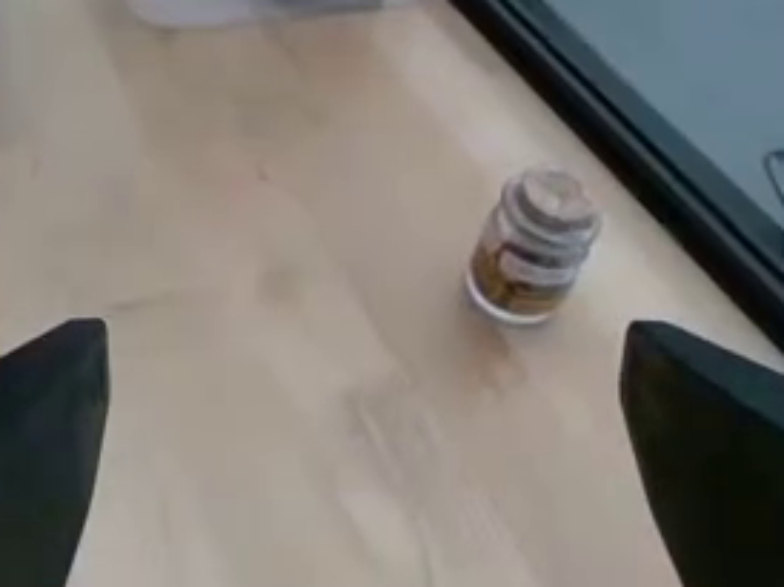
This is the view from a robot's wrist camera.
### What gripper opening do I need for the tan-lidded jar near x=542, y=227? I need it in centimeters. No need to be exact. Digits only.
4

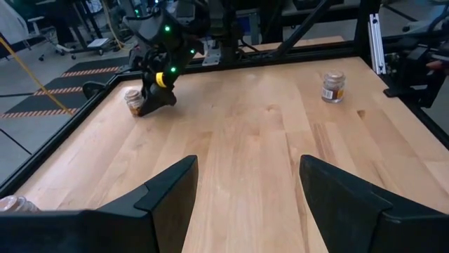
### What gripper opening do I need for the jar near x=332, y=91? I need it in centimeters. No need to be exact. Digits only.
4

